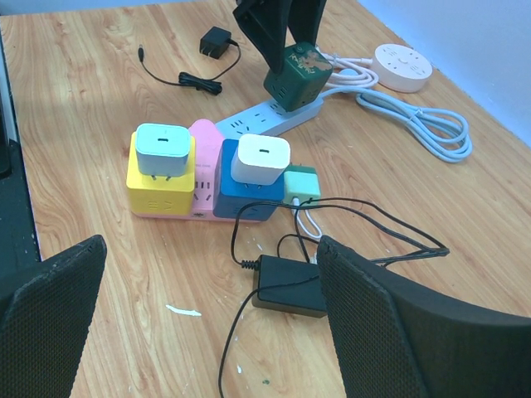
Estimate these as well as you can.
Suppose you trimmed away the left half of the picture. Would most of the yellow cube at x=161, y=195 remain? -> no
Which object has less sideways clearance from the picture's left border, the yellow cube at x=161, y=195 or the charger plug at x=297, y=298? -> the yellow cube
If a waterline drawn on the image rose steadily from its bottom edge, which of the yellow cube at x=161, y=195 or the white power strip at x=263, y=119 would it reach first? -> the yellow cube
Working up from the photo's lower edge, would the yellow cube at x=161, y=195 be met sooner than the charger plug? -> no
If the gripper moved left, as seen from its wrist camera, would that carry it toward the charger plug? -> no
